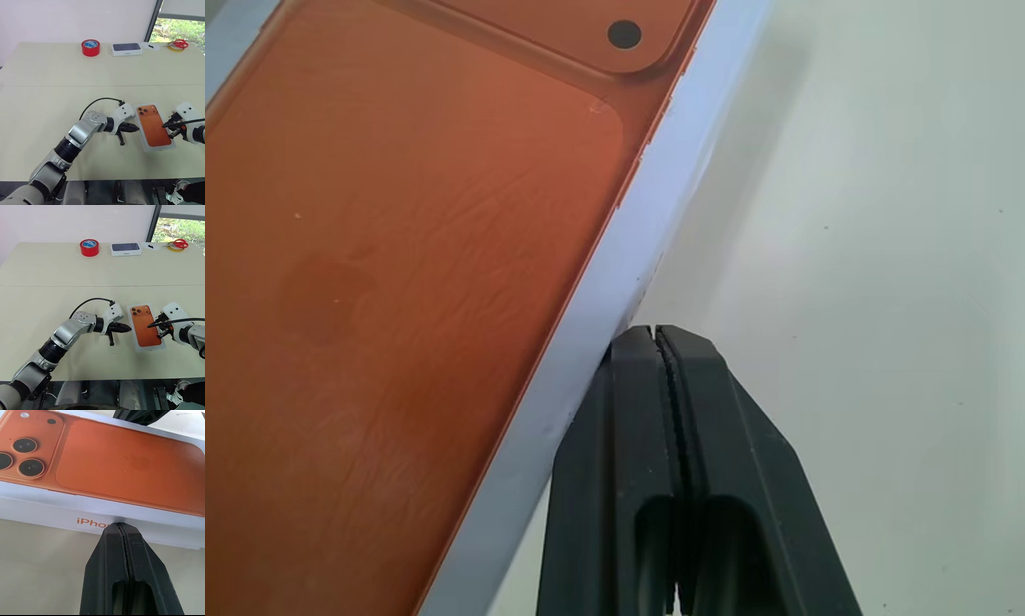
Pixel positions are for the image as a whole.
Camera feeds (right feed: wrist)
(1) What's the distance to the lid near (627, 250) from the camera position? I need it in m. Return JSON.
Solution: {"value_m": 0.093}
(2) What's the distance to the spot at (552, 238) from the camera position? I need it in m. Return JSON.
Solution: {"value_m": 0.094}
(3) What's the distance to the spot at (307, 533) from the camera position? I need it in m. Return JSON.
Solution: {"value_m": 0.084}
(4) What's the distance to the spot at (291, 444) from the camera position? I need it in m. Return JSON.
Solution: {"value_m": 0.088}
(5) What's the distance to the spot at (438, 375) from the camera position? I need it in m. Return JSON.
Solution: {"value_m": 0.088}
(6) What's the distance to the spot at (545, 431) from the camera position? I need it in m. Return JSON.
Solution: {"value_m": 0.084}
